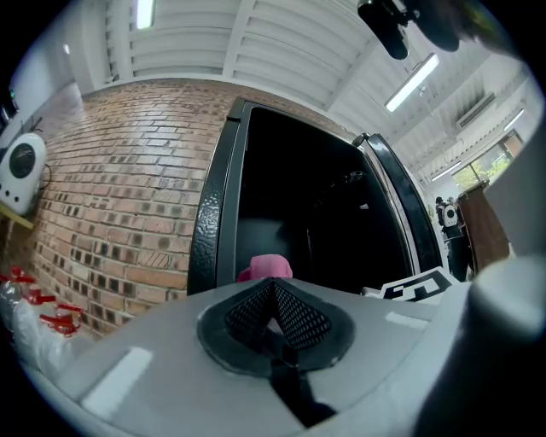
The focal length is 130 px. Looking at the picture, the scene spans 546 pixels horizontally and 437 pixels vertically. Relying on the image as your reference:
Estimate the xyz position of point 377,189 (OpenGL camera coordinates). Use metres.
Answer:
(0.254, 0.062, -0.260)

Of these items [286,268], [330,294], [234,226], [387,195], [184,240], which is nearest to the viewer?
[330,294]

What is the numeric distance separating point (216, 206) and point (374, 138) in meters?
0.427

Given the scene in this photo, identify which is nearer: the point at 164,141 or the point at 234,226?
the point at 234,226

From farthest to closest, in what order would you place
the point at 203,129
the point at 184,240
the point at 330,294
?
the point at 203,129 → the point at 184,240 → the point at 330,294

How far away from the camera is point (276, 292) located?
0.098m

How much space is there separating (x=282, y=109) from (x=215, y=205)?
0.264 metres

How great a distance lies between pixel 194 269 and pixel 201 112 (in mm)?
1013

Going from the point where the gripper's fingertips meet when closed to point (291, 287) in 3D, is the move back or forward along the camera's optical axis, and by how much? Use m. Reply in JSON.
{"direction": "back", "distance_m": 0.021}

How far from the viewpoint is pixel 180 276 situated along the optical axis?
1.129ft

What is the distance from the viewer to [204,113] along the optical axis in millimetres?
654

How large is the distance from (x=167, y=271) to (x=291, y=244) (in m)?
0.441

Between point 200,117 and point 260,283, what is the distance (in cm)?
97.0

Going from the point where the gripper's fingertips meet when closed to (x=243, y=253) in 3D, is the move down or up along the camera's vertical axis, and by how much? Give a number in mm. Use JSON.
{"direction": "down", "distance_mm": 66}

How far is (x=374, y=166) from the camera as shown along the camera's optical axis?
281mm

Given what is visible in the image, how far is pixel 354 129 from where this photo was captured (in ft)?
5.801

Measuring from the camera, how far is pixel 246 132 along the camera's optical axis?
0.157 meters

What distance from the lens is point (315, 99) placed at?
1.413 metres

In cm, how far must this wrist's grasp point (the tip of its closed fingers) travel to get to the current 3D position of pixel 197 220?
8.5

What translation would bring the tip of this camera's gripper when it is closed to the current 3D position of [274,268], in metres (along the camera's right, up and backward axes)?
(-0.007, -0.009, -0.034)

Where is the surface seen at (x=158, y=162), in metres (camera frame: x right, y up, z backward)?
(-0.522, 0.241, -0.445)

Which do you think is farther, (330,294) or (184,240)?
(184,240)

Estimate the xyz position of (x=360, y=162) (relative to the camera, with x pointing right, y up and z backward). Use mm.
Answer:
(241, 147, -301)

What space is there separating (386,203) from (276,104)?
52.87 inches

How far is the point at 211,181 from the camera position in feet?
0.358

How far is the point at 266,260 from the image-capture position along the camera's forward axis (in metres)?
0.154

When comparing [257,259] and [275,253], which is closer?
[257,259]
